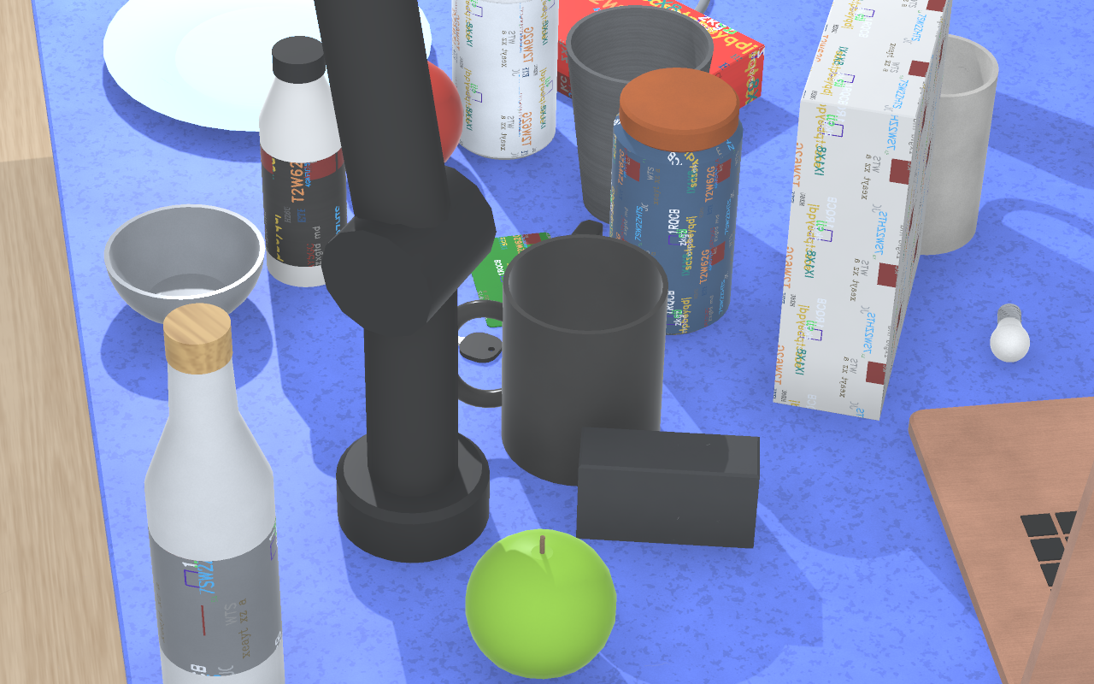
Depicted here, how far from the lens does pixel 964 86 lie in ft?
5.430

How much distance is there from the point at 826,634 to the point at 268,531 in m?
0.304

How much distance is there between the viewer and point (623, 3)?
1.804m

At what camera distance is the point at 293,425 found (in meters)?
1.524

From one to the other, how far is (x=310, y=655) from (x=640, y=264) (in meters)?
0.281

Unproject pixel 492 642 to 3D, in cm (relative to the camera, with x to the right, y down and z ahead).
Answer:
(-2.7, 14.7, 134.2)

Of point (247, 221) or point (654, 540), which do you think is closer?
point (654, 540)

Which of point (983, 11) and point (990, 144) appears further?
point (983, 11)

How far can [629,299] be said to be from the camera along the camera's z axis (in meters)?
1.505

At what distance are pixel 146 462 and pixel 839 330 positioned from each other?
386 millimetres

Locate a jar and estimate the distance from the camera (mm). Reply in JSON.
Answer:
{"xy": [679, 185], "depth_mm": 1521}

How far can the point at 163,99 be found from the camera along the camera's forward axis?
1754 millimetres

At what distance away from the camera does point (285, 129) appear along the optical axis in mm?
1558

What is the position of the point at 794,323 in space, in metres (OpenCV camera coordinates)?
(0.136, -0.010, 1.509)

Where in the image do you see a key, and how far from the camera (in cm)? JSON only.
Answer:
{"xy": [479, 347], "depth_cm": 157.6}

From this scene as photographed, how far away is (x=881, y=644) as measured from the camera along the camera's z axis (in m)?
1.397

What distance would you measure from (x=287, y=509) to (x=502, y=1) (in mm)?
366

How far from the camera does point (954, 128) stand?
160.4 cm
